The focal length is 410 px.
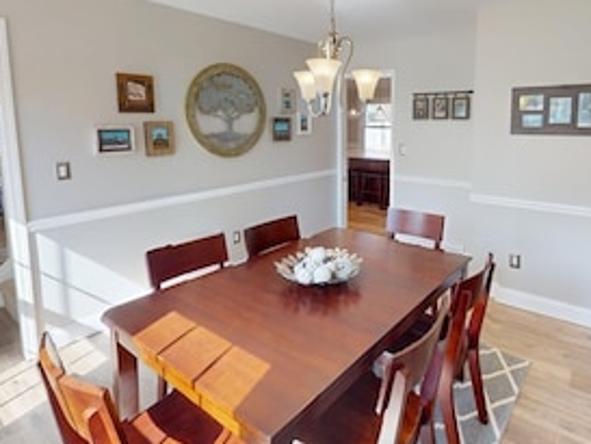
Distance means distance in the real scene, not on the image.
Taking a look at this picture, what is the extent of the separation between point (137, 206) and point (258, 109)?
1409 millimetres

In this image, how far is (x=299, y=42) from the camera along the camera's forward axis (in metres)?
4.11

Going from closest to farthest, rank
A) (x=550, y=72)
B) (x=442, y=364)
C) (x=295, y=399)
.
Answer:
(x=295, y=399)
(x=442, y=364)
(x=550, y=72)

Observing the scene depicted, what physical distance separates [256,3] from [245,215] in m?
1.91

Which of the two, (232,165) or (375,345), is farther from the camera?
(232,165)

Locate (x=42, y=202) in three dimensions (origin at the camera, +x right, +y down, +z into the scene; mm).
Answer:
(-1508, -180, 2804)

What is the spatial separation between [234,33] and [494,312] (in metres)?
3.18

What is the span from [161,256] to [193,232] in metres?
1.58

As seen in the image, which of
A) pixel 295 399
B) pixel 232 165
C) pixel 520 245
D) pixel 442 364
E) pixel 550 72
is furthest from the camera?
pixel 232 165

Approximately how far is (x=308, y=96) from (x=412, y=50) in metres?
2.35

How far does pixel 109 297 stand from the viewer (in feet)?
10.7

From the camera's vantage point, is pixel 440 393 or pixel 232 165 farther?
pixel 232 165

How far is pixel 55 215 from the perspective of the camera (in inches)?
113

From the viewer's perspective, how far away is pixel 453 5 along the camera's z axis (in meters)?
2.73

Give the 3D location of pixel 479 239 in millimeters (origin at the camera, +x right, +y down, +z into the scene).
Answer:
(1581, 109, 3258)

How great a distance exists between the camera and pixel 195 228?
366 cm

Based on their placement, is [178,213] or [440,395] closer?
[440,395]

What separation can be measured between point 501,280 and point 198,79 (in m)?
2.98

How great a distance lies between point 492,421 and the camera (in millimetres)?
2078

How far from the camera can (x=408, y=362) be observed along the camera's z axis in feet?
3.85

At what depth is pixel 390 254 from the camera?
7.37 ft

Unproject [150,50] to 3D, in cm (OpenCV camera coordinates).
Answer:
(-103, -132, 304)

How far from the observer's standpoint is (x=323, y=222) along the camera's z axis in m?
4.86
